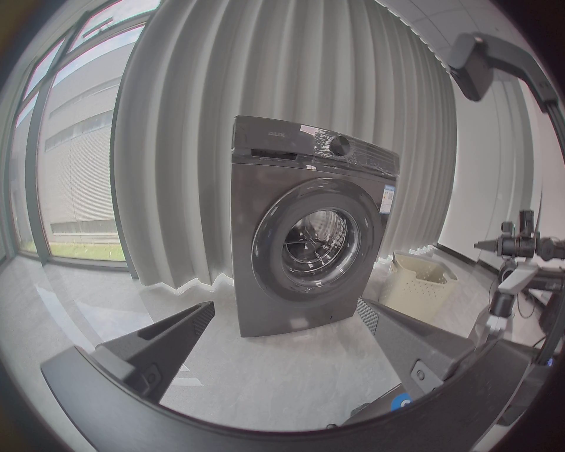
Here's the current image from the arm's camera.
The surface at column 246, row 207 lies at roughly 40 cm from the camera.
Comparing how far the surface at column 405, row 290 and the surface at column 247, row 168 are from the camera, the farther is the surface at column 405, row 290.
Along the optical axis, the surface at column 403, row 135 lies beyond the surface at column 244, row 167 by 55 cm.
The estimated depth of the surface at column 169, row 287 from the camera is 81 cm.
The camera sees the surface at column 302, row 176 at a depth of 40 cm.
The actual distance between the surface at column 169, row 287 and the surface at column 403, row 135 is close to 204 cm.
